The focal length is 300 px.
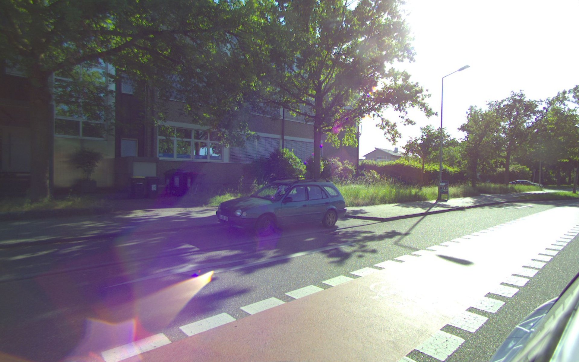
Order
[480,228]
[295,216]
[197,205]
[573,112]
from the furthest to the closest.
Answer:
[573,112] > [197,205] > [480,228] > [295,216]

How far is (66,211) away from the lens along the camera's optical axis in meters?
8.66

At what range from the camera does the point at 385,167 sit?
2923cm

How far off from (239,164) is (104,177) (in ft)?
29.4

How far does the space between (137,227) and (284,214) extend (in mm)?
3852

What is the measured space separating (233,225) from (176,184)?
10193mm

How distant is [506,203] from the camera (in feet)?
61.3

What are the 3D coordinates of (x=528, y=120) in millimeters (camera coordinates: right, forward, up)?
(30666, 37794, 6943)

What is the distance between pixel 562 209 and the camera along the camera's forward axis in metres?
15.3

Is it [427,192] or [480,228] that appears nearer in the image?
[480,228]

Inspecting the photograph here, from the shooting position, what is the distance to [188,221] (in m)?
8.83

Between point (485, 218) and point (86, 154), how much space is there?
57.7 feet

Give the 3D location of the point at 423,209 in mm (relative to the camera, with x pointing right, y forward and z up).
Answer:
(6173, 13423, -1397)

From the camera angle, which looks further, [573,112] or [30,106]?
[573,112]

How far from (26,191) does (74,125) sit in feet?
44.7

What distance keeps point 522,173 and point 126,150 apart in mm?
63655

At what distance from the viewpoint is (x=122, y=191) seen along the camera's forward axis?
1468 centimetres

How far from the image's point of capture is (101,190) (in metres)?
14.8

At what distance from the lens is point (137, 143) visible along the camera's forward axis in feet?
61.1

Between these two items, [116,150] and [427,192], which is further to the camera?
[427,192]

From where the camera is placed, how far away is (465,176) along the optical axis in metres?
37.2

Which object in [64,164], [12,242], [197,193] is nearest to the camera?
[12,242]

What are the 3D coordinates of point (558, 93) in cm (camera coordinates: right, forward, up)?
(2872, 3149, 852)
